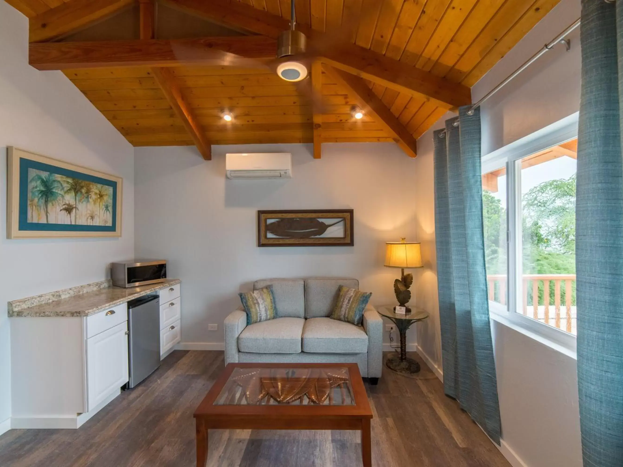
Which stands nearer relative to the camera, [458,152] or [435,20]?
[435,20]

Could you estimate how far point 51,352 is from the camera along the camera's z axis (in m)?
2.13

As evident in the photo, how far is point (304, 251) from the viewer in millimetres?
3586

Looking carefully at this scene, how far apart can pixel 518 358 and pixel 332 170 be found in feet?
8.60

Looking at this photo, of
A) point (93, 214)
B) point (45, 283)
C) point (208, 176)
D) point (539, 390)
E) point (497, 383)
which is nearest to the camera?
point (539, 390)

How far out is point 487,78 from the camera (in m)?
2.03

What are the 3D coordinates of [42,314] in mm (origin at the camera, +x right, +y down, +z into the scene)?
(-2010, 602, 2121)

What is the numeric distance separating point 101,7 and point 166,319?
2963 mm

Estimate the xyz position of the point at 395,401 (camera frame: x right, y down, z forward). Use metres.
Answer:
(0.72, 1.44, 2.44)

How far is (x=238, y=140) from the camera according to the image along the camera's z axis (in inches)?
140

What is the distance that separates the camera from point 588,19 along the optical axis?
1163 mm

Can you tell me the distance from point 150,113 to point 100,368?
2.56 m

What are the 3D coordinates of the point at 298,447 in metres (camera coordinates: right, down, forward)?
(-0.09, 1.45, 1.92)

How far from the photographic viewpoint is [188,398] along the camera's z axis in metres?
2.49

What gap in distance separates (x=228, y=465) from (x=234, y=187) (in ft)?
9.09

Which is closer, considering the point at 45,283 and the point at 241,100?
the point at 45,283

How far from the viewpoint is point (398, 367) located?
2.96 metres

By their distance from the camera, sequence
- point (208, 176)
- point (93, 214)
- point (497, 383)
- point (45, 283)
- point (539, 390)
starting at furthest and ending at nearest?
1. point (208, 176)
2. point (93, 214)
3. point (45, 283)
4. point (497, 383)
5. point (539, 390)

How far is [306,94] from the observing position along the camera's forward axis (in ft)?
6.80

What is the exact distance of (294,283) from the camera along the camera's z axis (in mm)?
3350

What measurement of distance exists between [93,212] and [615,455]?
13.2ft

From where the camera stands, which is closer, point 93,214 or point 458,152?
point 458,152

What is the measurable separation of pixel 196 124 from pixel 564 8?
3.16 m
